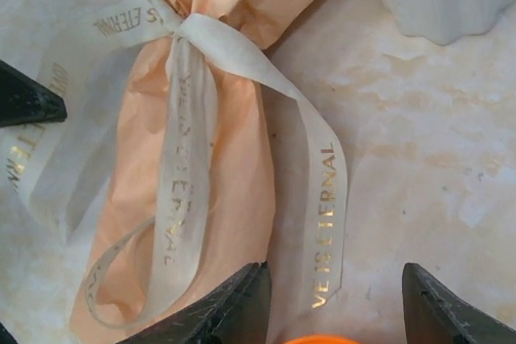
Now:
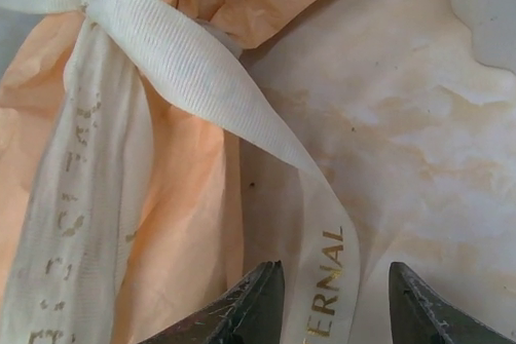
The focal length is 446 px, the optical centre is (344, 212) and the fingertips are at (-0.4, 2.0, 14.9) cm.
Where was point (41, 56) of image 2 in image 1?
[148, 63]
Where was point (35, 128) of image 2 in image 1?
[151, 101]
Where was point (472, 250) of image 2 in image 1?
[414, 144]
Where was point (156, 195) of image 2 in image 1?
[221, 127]
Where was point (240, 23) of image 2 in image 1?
[255, 34]
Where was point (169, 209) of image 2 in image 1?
[229, 134]
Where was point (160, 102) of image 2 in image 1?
[219, 73]
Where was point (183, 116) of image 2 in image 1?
[231, 82]
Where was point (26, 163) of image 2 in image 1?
[148, 119]
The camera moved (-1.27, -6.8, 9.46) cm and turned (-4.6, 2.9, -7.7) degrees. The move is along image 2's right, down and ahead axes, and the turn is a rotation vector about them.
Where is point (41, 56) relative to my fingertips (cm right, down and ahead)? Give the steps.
In image 1: (148, 63)
Lens distortion: small
Without the rotation = (148, 63) rotated by (4.6, -2.9, 7.7) degrees = (139, -10)
Shift in x = 139 - 41 = 98 px
Pixels from centre = 139 - 344 = -205 px
Depth = (focal length · move right - pixels from centre · move ahead) / shift = (446 · (-1.27) - (-205) · 9.46) / 98 = (-566.42 - (-1939.3)) / 98 = 1372.88 / 98 = 14.0 cm
Right of the camera ≈ -9.7 cm
Down from the camera ≈ -5.0 cm
Offset = (right, down, depth) - fingertips = (-9.7, -5.0, 14.0) - (-0.4, 2.0, 14.9) = (-9.3, -7.0, -0.9) cm
Would closing now pinch that exact spot? no
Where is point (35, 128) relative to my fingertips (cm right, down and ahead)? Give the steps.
In image 1: (151, 101)
Lens distortion: small
Without the rotation = (151, 101) rotated by (4.6, -2.9, 7.7) degrees = (138, 31)
Shift in x = 138 - 35 = 103 px
Pixels from centre = 138 - 344 = -206 px
Depth = (focal length · move right - pixels from centre · move ahead) / shift = (446 · (-1.27) - (-206) · 9.46) / 103 = (-566.42 - (-1948.76)) / 103 = 1382.34 / 103 = 13.4 cm
Right of the camera = (x - centre x) · depth / focal length = (35 - 344) · 13.4 / 446 = -9.3 cm
Down from the camera = (y - centre y) · depth / focal length = (128 - 212) · 13.4 / 446 = -2.5 cm
Offset = (right, down, depth) - fingertips = (-9.3, -2.5, 13.4) - (-0.4, 2.0, 14.9) = (-8.9, -4.5, -1.5) cm
Would closing now pinch that exact spot? no
